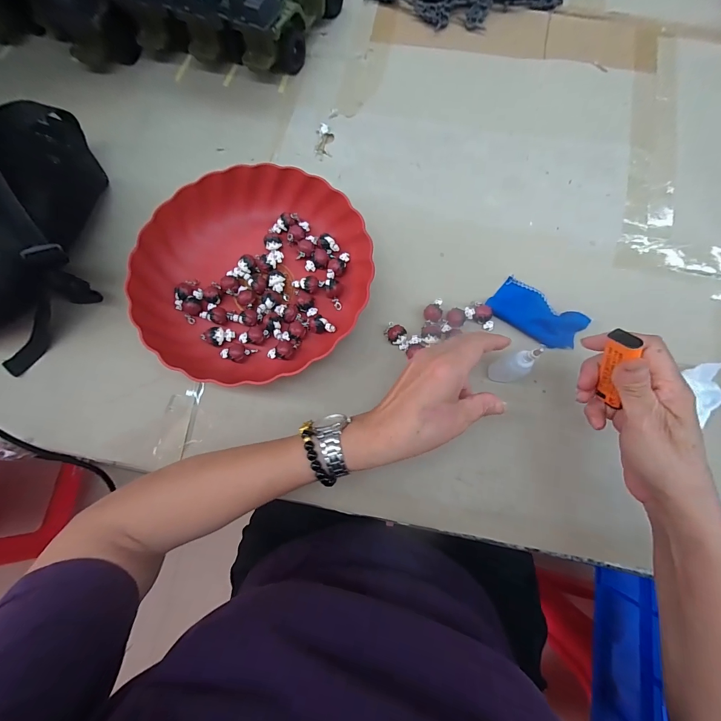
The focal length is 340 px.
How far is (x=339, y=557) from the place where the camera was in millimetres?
363

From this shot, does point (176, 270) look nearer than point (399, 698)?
No

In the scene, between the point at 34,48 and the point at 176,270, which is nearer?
the point at 176,270

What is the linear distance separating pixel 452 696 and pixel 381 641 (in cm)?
4.9

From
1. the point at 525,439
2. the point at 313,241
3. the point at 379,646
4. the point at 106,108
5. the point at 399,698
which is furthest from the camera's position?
the point at 106,108

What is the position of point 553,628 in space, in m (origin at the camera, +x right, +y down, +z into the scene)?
(0.402, 0.559, 0.710)

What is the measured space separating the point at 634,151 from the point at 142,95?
2.173ft

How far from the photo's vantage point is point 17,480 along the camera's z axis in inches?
44.17

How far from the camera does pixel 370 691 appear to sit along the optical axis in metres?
0.199

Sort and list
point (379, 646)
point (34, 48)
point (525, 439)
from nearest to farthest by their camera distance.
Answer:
point (379, 646), point (525, 439), point (34, 48)

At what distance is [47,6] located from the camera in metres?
0.454

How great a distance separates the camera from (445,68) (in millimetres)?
475

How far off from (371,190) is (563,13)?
1.345 ft

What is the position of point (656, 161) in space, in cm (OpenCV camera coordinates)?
(37.2, -25.0, 43.0)

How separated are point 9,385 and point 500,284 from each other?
547mm

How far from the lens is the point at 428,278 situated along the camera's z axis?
0.399 meters

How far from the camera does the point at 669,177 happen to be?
1.390 feet

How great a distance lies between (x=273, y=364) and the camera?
1.214 feet

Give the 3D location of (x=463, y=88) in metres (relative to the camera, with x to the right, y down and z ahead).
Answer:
(0.139, -0.368, 0.464)

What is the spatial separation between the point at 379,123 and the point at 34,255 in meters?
0.422

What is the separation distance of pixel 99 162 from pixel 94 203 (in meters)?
0.052

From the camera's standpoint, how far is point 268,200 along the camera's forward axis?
0.402m

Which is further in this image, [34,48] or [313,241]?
[34,48]
